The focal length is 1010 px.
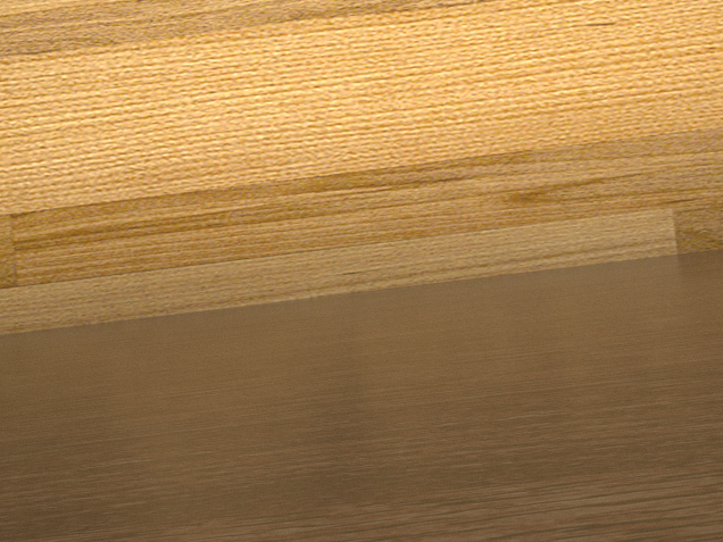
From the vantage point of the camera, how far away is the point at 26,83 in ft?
4.23

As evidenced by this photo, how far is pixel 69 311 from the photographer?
1307 millimetres

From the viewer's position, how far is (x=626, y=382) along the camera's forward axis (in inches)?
20.6

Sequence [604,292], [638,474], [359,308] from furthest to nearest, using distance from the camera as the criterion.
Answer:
1. [359,308]
2. [604,292]
3. [638,474]

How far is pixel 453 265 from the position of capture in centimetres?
125

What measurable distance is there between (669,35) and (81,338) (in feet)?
2.54

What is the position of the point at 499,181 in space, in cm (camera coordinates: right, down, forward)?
(17, -11, 124)

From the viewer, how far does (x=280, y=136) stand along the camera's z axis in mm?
1261

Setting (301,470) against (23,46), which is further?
(23,46)

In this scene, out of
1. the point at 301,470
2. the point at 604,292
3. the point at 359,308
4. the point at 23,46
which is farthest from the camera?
the point at 23,46

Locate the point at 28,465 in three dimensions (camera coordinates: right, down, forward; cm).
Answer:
(-16, 10, 53)

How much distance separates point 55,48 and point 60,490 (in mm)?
936

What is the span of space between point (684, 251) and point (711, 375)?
745 millimetres

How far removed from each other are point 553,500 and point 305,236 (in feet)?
3.07

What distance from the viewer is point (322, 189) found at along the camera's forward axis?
1.26 m

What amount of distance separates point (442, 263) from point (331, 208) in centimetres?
15

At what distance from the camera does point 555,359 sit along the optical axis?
616mm

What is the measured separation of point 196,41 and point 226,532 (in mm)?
984

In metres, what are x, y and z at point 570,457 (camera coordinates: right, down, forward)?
(0.08, 0.07, 0.40)

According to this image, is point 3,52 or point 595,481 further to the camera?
point 3,52

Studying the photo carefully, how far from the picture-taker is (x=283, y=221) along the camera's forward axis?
127cm

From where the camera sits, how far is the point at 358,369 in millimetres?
678
